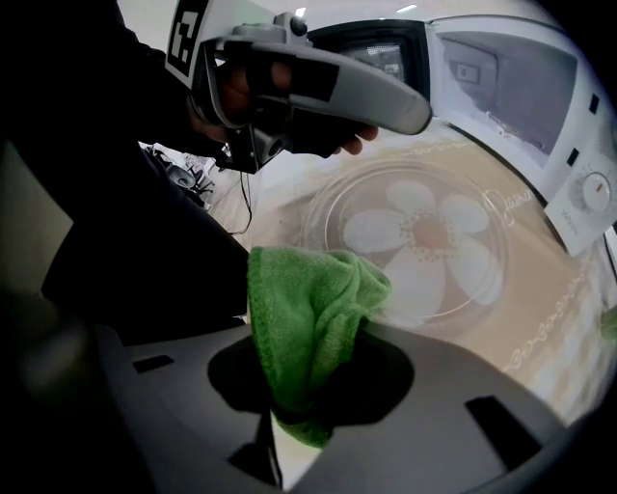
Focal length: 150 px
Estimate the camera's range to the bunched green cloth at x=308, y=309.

76 mm

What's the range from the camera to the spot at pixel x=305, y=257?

81 mm

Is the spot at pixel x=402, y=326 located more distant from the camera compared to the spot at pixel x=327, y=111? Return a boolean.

True

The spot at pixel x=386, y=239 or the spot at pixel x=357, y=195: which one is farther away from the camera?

The spot at pixel x=357, y=195

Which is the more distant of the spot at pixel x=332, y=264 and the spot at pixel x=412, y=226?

The spot at pixel x=412, y=226

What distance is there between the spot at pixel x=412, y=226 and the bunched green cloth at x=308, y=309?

143 mm

